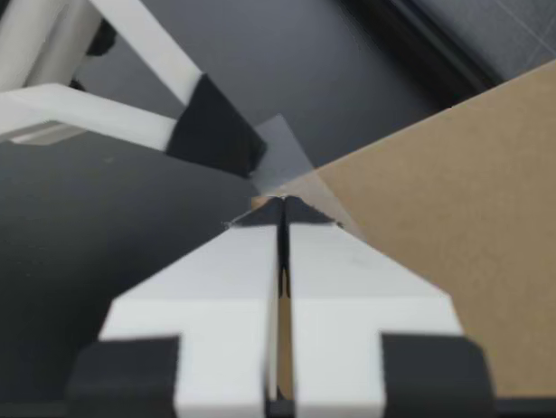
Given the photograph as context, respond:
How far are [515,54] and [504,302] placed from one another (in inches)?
7.99

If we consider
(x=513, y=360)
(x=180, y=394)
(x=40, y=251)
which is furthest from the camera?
(x=40, y=251)

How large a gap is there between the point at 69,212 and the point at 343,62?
190mm

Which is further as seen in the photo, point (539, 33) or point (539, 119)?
point (539, 33)

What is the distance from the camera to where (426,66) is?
0.355 metres

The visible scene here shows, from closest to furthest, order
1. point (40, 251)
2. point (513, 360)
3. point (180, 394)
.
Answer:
point (180, 394) → point (513, 360) → point (40, 251)

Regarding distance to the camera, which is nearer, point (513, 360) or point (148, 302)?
point (148, 302)

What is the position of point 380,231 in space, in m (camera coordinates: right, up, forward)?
(0.030, -0.006, 0.167)

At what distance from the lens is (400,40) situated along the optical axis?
36.3cm

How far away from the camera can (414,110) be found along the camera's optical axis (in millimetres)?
352

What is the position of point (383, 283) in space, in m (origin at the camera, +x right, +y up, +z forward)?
(0.013, -0.009, 0.072)

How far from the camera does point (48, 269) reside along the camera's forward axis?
0.281 meters

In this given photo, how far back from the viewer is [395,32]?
1.193ft

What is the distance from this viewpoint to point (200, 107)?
0.495ft

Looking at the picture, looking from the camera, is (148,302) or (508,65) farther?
(508,65)

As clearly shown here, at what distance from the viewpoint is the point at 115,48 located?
363 millimetres

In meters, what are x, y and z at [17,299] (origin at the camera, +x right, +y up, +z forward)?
(-0.124, -0.043, 0.272)

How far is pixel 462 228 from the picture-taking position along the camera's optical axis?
16.8 cm

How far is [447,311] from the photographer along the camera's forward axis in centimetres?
6.4

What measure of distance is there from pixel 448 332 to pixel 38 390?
0.235m

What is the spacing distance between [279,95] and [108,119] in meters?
0.214

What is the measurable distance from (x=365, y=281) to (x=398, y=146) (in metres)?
0.115
